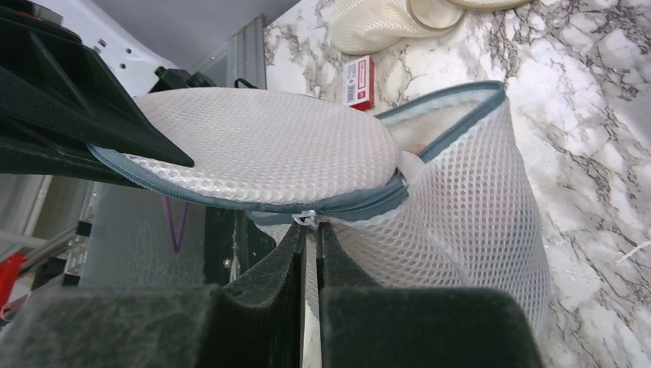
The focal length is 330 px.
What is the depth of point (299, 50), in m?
0.52
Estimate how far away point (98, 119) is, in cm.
12.1
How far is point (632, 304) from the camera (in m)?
0.21
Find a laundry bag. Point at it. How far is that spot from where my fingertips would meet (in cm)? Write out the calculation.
Where the fingertips would meet: at (312, 227), depth ~ 14.9 cm
Laundry bag: at (305, 162), depth ~ 15.1 cm
Forward = object depth - fingertip depth = 15.1 - 14.9 = 0.2 cm
Right of the fingertips ~ -0.3 cm
Down from the fingertips ~ -2.9 cm
Distance = sqrt(forward**2 + right**2 + down**2) = sqrt(0.2**2 + (-0.3)**2 + (-2.9)**2) = 2.9 cm
